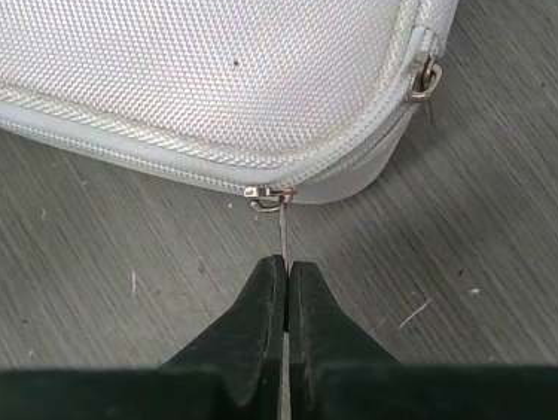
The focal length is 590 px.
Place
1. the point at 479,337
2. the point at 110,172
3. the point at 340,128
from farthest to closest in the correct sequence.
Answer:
the point at 110,172, the point at 479,337, the point at 340,128

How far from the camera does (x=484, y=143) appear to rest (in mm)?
232

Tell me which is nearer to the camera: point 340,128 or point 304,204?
point 340,128

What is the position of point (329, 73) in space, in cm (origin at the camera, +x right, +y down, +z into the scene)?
(1.3, -3.5, 14.8)

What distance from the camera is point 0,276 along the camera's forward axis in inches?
9.74

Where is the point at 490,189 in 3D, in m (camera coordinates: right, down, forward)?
(0.084, -0.008, 0.230)

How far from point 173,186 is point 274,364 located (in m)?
0.166

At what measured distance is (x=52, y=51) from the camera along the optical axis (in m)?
0.156

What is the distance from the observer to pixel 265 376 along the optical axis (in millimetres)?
78

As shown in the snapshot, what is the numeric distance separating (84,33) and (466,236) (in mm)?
157

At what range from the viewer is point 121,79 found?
0.153m

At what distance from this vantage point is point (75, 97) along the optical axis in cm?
15.5

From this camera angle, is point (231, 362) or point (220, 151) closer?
point (231, 362)

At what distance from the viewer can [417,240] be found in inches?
9.11

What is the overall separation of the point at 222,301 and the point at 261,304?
5.13 inches

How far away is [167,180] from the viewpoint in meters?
0.244

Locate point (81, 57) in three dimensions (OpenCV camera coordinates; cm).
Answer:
(-5.2, -4.0, 15.5)

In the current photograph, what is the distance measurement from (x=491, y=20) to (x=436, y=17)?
0.330 ft

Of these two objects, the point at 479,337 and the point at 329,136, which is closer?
the point at 329,136

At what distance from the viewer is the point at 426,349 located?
8.96 inches

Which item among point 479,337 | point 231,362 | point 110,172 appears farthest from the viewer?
point 110,172

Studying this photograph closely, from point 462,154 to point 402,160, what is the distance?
0.024 meters

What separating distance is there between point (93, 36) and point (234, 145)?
0.157ft
